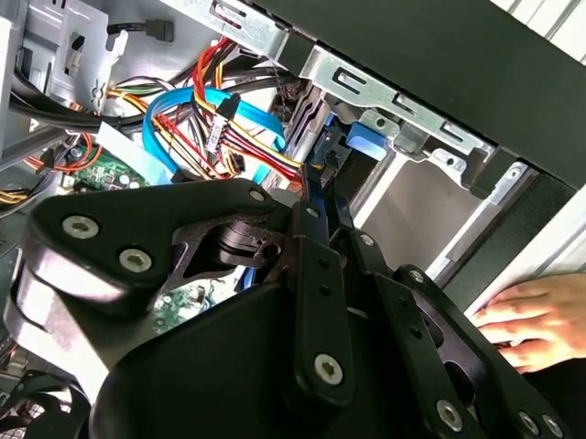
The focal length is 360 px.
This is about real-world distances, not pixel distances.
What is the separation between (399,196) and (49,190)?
0.962 ft

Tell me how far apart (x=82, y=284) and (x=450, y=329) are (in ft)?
0.31

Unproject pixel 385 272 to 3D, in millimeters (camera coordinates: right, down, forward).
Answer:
(29, 17, 113)

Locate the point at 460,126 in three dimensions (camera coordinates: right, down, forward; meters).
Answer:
(0.065, -0.035, 0.138)

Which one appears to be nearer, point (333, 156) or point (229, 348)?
point (229, 348)

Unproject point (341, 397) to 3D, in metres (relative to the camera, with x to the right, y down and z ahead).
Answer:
(0.008, 0.031, 0.061)

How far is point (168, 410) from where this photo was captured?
0.05 meters

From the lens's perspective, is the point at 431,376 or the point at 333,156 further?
the point at 333,156

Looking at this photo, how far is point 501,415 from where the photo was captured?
79 mm

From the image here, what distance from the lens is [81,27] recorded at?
215 mm

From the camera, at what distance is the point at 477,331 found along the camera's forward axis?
4.13 inches

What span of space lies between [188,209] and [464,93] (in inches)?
4.13

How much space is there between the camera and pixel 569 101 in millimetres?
130

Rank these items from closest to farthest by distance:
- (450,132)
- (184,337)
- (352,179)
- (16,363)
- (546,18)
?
(184,337)
(450,132)
(352,179)
(546,18)
(16,363)

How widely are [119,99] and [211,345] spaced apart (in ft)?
0.70

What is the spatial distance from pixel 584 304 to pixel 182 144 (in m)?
0.41

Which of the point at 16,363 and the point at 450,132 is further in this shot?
the point at 16,363

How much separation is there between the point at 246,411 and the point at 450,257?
135 mm

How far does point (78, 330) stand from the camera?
0.213ft

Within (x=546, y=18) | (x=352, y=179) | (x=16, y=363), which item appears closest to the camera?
(x=352, y=179)

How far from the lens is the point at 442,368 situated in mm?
78

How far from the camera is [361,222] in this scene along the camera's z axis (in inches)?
6.83

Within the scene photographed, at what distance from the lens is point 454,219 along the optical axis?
0.641 ft
